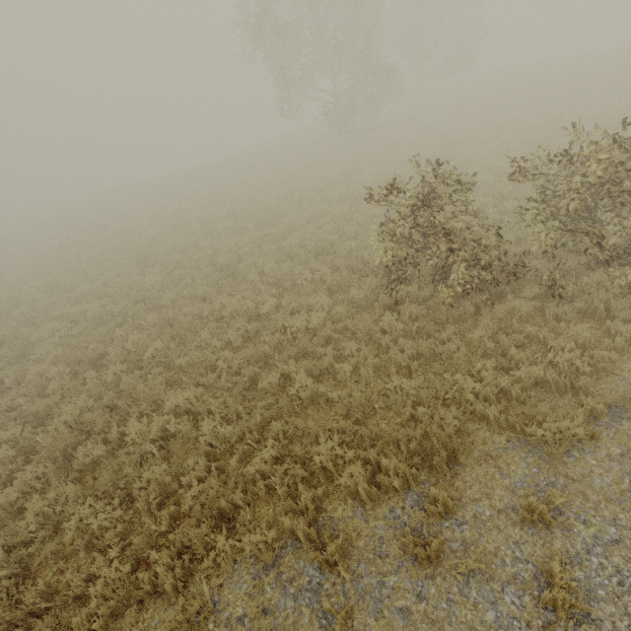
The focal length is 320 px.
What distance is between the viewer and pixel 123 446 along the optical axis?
6395 millimetres

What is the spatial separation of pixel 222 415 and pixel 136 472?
158 centimetres

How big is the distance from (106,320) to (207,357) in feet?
18.4

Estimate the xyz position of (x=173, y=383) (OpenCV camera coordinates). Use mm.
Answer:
(-3394, 1609, 7516)

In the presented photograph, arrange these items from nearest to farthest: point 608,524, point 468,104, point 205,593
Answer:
point 608,524
point 205,593
point 468,104

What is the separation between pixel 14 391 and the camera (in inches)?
335

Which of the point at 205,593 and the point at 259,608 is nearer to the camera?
the point at 259,608

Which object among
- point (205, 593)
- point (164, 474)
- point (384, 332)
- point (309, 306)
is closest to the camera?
point (205, 593)

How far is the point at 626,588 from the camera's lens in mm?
3047

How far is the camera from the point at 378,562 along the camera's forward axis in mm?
3703

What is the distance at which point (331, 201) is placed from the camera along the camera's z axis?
14789 mm

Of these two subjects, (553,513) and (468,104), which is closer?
(553,513)

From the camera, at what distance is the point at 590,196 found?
17.9ft

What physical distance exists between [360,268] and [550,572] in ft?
22.5

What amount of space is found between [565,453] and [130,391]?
26.0 ft

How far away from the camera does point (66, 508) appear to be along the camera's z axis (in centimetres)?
525

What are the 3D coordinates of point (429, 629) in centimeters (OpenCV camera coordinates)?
(114, 315, 317)

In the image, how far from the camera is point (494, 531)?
143 inches

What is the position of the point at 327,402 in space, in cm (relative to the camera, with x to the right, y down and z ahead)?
(23, 164, 592)

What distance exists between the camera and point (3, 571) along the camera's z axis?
15.0 feet

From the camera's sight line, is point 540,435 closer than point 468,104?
Yes

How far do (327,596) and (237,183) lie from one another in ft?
79.2

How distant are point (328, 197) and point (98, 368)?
11938mm
